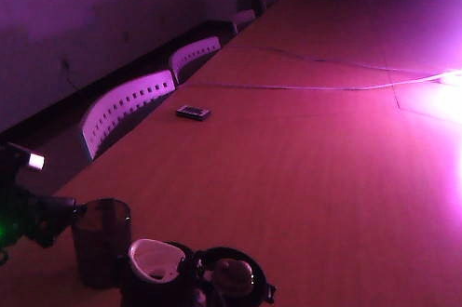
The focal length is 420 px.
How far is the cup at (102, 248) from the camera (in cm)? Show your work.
True size ≈ 12.3 cm
Opposite edges: (100, 199), (104, 289)
Size in pixels = √((104 − 100)² + (289 − 199)²) = 90 px
Distance from the camera = focal length × true size / size in pixels = 420 × 12.3 / 90 = 57.4 cm
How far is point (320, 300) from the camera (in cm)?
57.7
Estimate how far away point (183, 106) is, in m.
1.209
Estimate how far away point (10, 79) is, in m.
2.628
